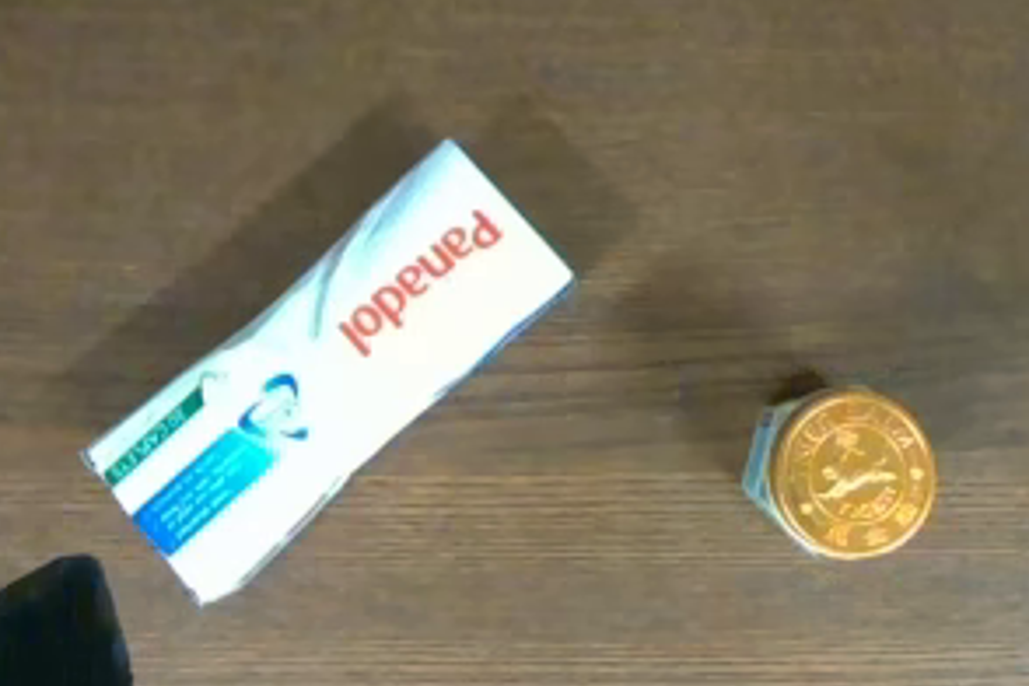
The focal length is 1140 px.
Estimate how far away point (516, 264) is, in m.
0.296
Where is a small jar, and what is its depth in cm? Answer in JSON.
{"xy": [838, 477], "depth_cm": 26.9}
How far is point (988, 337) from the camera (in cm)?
33.0
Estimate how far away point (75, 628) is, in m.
0.088
